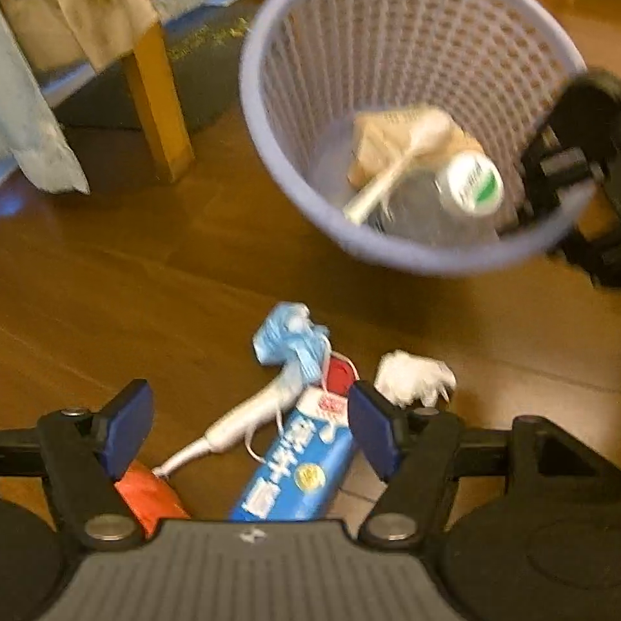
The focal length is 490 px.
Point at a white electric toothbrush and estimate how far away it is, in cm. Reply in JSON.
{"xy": [245, 424], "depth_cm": 36.1}
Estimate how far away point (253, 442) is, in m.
0.363
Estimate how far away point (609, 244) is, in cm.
20.9
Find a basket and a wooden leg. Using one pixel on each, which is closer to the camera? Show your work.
Basket: at (264, 108), depth ≈ 28.1 cm
Wooden leg: at (154, 101), depth ≈ 53.3 cm
Compare the depths: 28.1 < 53.3
Answer: basket
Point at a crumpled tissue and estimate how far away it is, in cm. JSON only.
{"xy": [413, 375], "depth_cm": 33.9}
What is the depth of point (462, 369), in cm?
36.5
